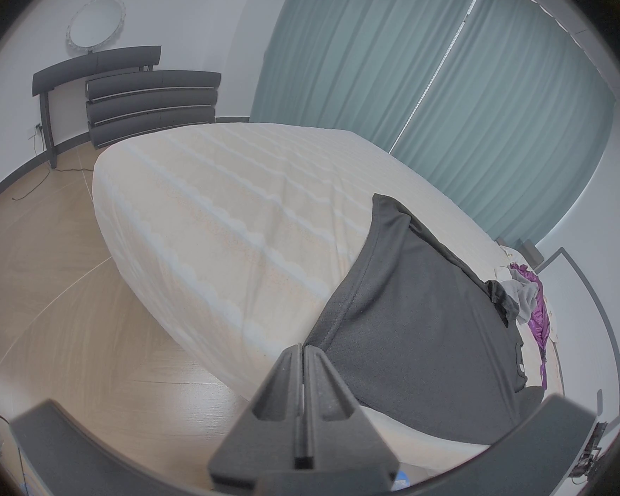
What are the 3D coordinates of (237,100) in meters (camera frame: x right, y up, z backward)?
(-0.801, 1.692, -1.655)

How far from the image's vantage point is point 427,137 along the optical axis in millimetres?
1235

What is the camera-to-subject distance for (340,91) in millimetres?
1366

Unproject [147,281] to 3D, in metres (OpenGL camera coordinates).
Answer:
(-0.235, -0.047, -0.205)

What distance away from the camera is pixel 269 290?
0.170 m

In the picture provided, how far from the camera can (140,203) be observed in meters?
0.173

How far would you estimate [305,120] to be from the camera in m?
1.665

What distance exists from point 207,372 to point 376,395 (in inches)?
19.31

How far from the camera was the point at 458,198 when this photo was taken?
4.392ft

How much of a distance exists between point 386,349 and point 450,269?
0.304 m

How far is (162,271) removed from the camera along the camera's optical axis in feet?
0.529

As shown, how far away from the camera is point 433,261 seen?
12.65 inches

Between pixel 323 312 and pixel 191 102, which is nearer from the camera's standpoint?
pixel 323 312

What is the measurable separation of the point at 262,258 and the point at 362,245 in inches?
6.24

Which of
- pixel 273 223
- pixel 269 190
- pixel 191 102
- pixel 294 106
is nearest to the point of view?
pixel 273 223

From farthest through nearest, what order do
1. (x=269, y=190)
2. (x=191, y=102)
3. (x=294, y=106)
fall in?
(x=294, y=106) > (x=191, y=102) > (x=269, y=190)

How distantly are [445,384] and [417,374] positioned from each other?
48 mm

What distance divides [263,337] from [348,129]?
1.866 meters

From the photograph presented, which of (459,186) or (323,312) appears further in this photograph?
(459,186)

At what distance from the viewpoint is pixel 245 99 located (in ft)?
5.618

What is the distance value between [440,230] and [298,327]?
0.535m

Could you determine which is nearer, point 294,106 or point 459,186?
point 459,186

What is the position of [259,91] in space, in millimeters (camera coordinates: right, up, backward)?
(-558, 1802, -1670)
